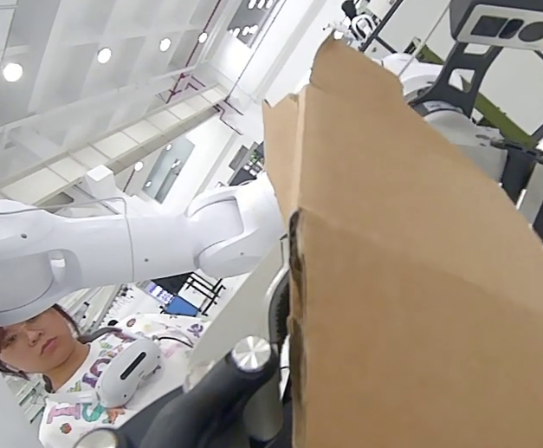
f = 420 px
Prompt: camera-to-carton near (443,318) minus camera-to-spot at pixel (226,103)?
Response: My estimate is -6.22 metres.

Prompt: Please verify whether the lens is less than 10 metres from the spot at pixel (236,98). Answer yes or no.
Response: Yes

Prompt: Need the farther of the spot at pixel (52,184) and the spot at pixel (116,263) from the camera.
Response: It's the spot at pixel (52,184).

